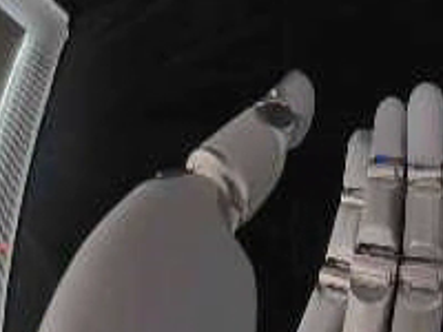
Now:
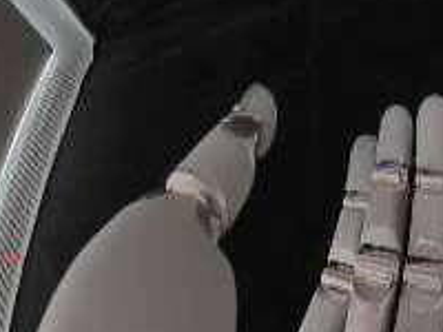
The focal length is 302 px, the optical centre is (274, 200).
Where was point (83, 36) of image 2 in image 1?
[55, 13]
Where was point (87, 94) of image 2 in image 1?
[64, 71]
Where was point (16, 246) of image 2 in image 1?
[4, 234]
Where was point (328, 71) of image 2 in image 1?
[303, 7]
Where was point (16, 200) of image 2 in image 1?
[1, 188]
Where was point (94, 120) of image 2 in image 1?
[71, 95]
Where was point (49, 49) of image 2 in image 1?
[22, 31]
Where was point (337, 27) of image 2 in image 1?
out of view
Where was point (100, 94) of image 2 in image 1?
[77, 68]
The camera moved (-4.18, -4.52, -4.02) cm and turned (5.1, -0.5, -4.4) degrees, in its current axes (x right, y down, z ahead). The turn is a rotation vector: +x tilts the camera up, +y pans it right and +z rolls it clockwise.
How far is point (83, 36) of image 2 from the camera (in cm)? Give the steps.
In image 1: (55, 13)
Lens distortion: too large to triangulate
Depth: about 134.2 cm
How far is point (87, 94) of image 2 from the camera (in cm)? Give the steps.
In image 1: (64, 71)
Lens distortion: too large to triangulate
Depth: about 129.0 cm
